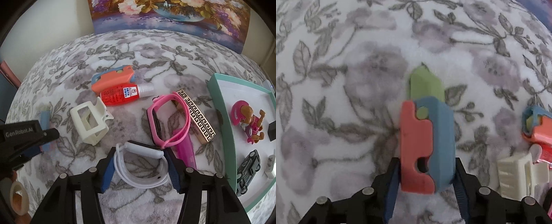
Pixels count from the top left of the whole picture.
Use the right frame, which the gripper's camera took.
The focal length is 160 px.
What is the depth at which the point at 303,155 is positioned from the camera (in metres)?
0.12

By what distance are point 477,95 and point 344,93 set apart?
5.08 inches

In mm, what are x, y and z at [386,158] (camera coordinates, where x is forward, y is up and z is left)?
(124, -38, 23)

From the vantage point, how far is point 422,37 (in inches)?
6.27

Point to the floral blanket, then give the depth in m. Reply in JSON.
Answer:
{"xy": [323, 74], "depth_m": 0.137}

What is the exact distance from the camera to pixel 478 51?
0.16m

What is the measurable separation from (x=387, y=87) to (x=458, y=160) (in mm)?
88

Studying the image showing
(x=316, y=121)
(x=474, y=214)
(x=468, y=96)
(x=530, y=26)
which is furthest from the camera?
(x=530, y=26)

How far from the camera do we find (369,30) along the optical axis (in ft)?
0.51

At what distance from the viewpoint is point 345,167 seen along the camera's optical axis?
11.8 centimetres

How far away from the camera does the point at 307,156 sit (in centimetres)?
11.5

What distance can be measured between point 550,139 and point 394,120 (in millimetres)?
175

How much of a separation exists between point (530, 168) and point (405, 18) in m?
0.21

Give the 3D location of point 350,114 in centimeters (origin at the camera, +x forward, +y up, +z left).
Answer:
(13.0, -0.2, 5.6)

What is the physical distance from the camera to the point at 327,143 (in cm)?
12.1

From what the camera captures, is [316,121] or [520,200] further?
[316,121]

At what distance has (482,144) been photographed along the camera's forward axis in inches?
5.33

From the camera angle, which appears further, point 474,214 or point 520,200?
point 520,200
